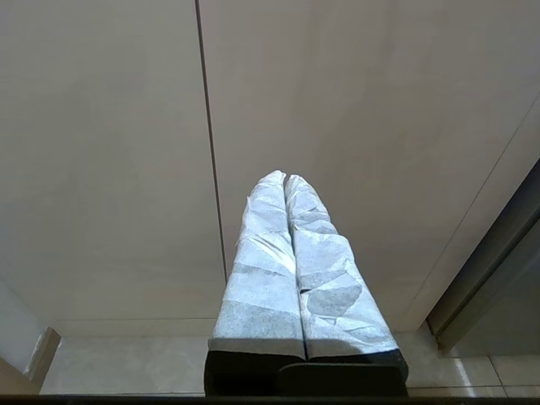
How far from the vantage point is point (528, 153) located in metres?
0.607

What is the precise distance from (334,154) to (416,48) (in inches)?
7.40

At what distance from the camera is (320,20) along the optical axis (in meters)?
0.440

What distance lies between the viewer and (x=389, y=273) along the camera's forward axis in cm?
83.6

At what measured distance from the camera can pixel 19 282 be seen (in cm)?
83.1

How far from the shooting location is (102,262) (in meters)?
0.788

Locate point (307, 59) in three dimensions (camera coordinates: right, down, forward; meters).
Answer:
(0.048, -0.185, 0.476)

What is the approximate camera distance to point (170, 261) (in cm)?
78.8

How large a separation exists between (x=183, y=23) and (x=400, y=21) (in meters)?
0.262

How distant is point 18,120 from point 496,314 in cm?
97.1

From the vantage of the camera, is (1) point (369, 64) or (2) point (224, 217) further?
(2) point (224, 217)

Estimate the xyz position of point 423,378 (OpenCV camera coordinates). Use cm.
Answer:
(39.9, 45.9, 96.3)

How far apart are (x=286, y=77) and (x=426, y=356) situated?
0.865 m

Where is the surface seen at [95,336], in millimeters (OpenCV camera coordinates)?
(-522, 400, 1057)

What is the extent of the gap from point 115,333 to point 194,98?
0.838 m

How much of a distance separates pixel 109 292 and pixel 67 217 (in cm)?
27.7

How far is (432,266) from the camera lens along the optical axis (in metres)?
0.832

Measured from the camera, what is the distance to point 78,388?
944 millimetres

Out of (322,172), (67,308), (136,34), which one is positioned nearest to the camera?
(136,34)

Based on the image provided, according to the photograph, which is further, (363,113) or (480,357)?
(480,357)

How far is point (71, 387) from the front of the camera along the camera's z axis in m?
0.956

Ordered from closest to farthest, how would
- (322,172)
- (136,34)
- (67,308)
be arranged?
(136,34) → (322,172) → (67,308)

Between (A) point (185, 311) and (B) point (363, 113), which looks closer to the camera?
(B) point (363, 113)
